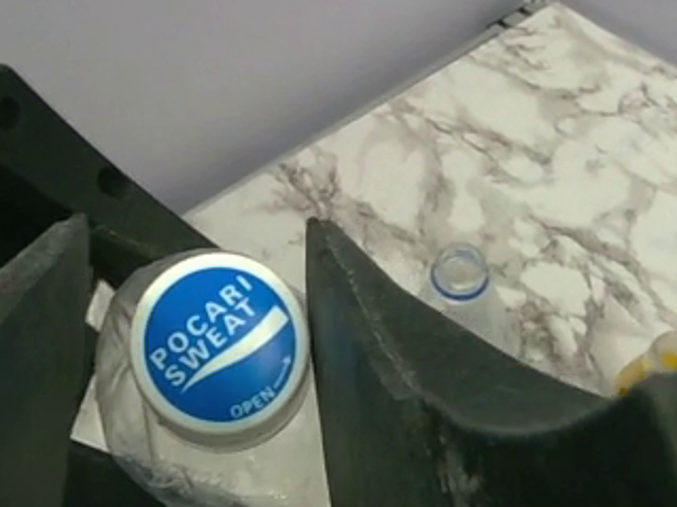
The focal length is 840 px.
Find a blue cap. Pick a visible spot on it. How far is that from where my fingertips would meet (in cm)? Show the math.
Where the fingertips would meet: pixel (194, 240), depth ≈ 14.9 cm
Blue cap: pixel (217, 327), depth ≈ 13.3 cm
Ahead = object depth − fingertip depth = 13.3 − 14.9 = -1.6 cm
Right of the fingertips ≈ 0.4 cm
Down from the fingertips ≈ 1.2 cm
Total distance = √(ahead² + right² + down²) = √((-1.6)² + 0.4² + 1.2²) = 2.0 cm
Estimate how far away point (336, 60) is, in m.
0.86
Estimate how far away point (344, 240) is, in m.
0.13
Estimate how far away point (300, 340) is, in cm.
13.3
